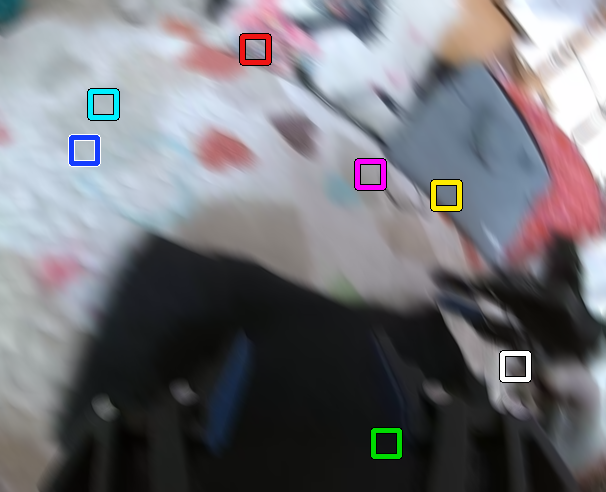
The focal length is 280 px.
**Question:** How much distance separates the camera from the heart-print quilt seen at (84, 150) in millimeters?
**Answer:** 159 mm

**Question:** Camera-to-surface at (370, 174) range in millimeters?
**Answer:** 390 mm

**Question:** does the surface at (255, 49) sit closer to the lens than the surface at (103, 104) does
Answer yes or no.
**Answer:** No

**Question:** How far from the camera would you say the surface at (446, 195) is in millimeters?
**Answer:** 472 mm

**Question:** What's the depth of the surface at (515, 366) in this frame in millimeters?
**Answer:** 175 mm

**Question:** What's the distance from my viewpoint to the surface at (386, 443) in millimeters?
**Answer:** 169 mm

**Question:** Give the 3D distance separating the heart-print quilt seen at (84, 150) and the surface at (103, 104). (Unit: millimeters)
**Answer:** 62 mm

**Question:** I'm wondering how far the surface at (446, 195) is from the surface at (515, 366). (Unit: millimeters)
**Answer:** 366 mm

